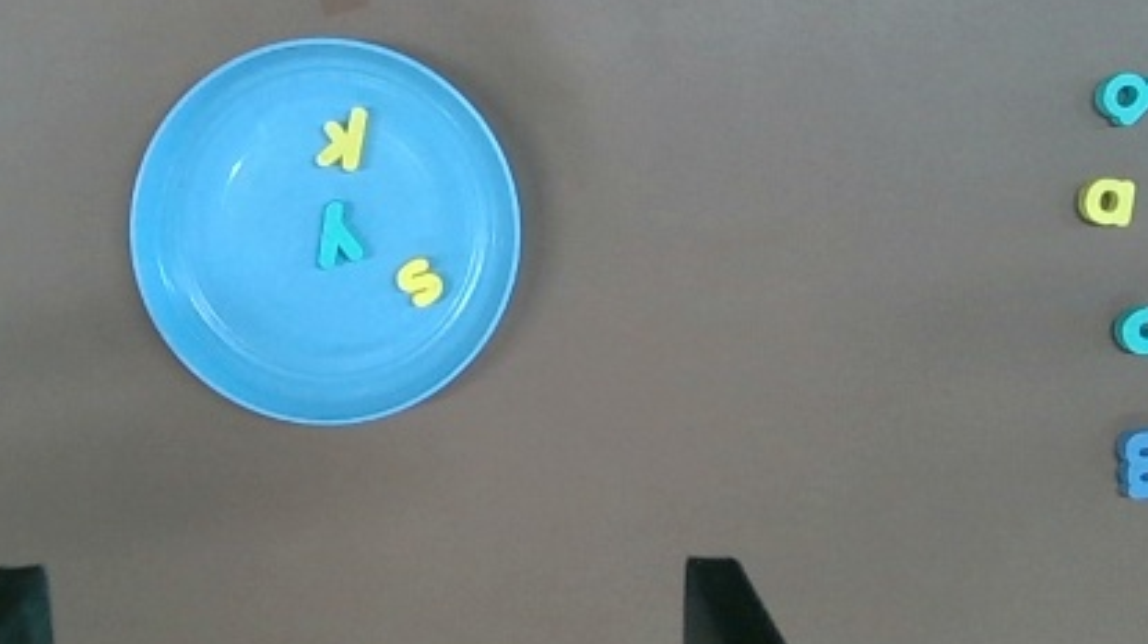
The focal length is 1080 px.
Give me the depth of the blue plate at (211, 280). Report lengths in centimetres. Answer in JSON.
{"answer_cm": 56.3}
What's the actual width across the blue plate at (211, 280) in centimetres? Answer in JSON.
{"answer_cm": 19.9}
